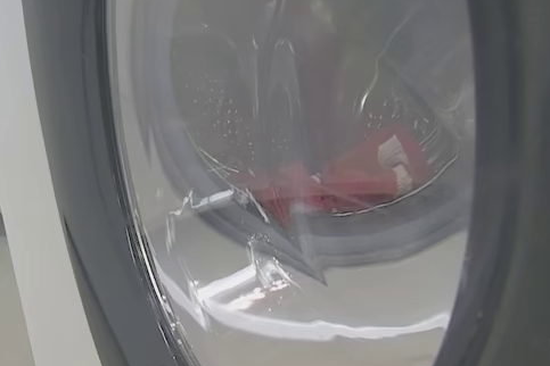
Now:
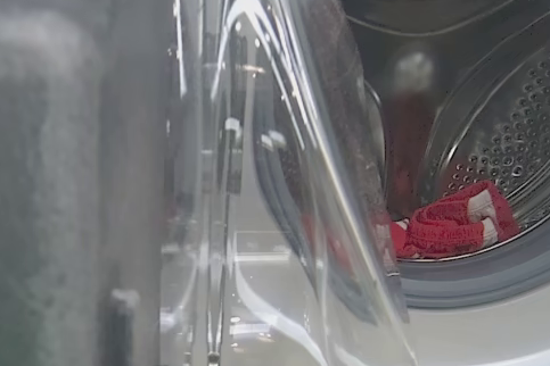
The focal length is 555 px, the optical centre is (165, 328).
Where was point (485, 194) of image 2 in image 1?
[394, 141]
